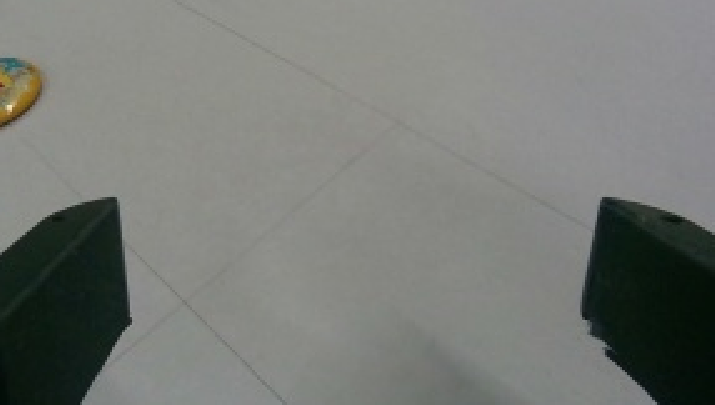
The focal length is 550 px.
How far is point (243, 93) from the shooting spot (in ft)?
0.654

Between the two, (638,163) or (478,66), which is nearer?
(638,163)

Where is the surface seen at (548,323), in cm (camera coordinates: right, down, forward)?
(4.8, 3.1, 14.4)

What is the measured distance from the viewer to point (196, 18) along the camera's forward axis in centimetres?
23.1

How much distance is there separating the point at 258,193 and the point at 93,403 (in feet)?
0.245

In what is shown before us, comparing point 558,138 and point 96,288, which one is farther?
point 558,138

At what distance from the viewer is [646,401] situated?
0.433 feet

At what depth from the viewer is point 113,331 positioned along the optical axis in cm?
8.4

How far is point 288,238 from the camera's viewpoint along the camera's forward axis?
0.523 feet

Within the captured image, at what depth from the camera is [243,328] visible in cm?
14.2

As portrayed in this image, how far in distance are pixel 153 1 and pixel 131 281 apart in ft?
0.490

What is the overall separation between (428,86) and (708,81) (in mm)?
98

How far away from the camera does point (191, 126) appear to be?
18.9cm

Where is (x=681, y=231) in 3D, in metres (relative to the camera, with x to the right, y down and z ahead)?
(0.048, 0.004, 0.085)

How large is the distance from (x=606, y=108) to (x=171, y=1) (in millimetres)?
186

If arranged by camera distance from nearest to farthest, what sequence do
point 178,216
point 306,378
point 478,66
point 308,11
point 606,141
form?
1. point 306,378
2. point 178,216
3. point 606,141
4. point 478,66
5. point 308,11

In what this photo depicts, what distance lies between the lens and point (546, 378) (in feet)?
0.444

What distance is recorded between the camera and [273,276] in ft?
0.497

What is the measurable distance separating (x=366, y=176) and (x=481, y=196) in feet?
0.117

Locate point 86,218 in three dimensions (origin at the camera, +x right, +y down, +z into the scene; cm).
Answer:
(-4.2, 0.3, 8.0)

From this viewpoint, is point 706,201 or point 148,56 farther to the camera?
point 148,56

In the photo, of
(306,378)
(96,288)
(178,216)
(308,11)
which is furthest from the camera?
(308,11)

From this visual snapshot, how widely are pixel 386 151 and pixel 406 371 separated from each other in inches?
2.92
